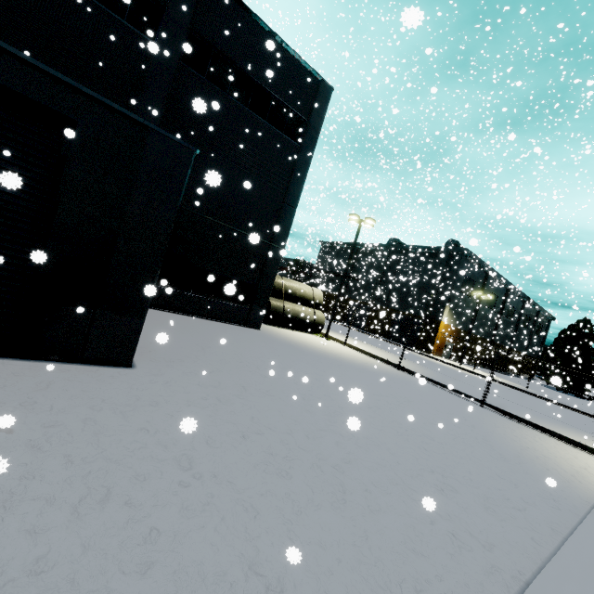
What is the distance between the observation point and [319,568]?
3.06m

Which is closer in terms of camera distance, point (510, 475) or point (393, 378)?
point (510, 475)

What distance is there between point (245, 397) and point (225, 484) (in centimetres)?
308

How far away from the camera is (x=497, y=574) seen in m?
3.73

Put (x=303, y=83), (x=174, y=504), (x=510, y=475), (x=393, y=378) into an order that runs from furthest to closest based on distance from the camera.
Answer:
(x=303, y=83), (x=393, y=378), (x=510, y=475), (x=174, y=504)

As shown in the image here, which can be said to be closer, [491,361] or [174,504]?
[174,504]

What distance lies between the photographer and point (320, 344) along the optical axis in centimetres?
1952

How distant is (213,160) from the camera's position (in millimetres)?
14750

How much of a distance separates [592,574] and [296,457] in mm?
4325

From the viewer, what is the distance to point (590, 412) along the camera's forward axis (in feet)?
94.2

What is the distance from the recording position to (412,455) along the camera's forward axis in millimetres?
6562

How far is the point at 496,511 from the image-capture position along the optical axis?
5262mm

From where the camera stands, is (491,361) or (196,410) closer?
(196,410)

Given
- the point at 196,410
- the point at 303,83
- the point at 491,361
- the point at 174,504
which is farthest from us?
the point at 491,361

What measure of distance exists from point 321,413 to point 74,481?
524 centimetres

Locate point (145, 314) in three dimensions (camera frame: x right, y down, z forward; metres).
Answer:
(-3.38, 0.38, 6.62)

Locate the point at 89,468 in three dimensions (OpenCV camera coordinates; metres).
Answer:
(-2.40, 1.98, 3.43)

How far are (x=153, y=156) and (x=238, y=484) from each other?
246 inches

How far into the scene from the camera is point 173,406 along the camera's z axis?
5.45 meters

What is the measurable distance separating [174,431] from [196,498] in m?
1.46

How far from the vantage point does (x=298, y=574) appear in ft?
9.56

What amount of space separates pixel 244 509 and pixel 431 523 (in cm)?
283

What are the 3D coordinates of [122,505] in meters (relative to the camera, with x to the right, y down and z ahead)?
(-1.81, 2.17, 3.10)
